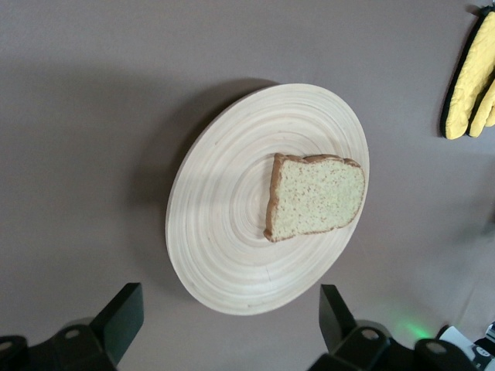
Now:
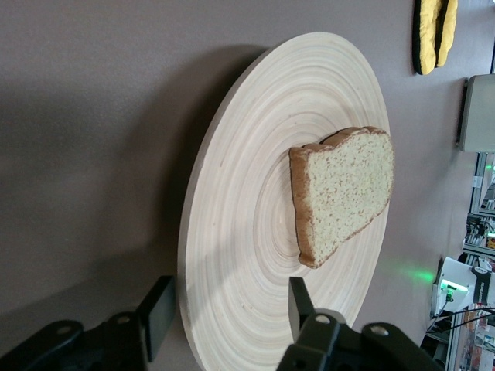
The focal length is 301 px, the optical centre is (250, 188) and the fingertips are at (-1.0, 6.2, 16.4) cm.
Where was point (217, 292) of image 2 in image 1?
[193, 212]
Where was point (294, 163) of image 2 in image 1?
[275, 163]
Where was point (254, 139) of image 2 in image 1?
[245, 137]
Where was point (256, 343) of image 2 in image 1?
[209, 265]
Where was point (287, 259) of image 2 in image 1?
[253, 227]
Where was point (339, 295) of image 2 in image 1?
[289, 274]
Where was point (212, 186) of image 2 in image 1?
[206, 153]
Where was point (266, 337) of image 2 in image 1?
[218, 267]
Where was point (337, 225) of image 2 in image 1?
[298, 219]
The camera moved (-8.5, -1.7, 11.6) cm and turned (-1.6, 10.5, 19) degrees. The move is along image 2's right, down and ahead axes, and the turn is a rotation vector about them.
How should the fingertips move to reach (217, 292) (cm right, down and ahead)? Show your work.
Match in image 1: (193, 212)
Lens distortion: small
Corrected for the turn = (193, 212) rotated by (1.6, -10.5, -19) degrees = (145, 232)
Disparity in x = 145 - 217 = -72 px
Pixels from centre = 145 - 250 = -105 px
Depth = (focal length * move right - pixels from centre * move ahead) / disparity = (301 * (-8.5) - (-105) * 11.6) / (-72) = (-2558.5 - (-1218)) / (-72) = -1340.5 / (-72) = 18.6 cm
Right of the camera = (x - centre x) * depth / focal length = (217 - 250) * 18.6 / 301 = -2.0 cm
Down from the camera = (y - centre y) * depth / focal length = (292 - 188) * 18.6 / 301 = 6.4 cm
Offset = (right, down, depth) - fingertips = (-2.0, 6.4, 18.6) - (-1.0, 6.2, 16.4) = (-1.0, 0.2, 2.2) cm
Between the fingers? no
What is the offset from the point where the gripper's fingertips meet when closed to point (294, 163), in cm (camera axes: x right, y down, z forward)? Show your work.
Match in image 1: (275, 163)
Lens distortion: small
Corrected for the turn = (275, 163) rotated by (1.6, -10.5, -19) degrees = (210, 157)
Disparity in x = 210 - 294 = -84 px
Pixels from centre = 210 - 250 = -40 px
Depth = (focal length * move right - pixels from centre * move ahead) / disparity = (301 * (-8.5) - (-40) * 11.6) / (-84) = (-2558.5 - (-464)) / (-84) = -2094.5 / (-84) = 24.9 cm
Right of the camera = (x - centre x) * depth / focal length = (294 - 250) * 24.9 / 301 = 3.6 cm
Down from the camera = (y - centre y) * depth / focal length = (163 - 188) * 24.9 / 301 = -2.1 cm
Offset = (right, down, depth) - fingertips = (3.6, -2.1, 24.9) - (-1.0, 6.2, 16.4) = (4.6, -8.3, 8.5) cm
Between the fingers? no
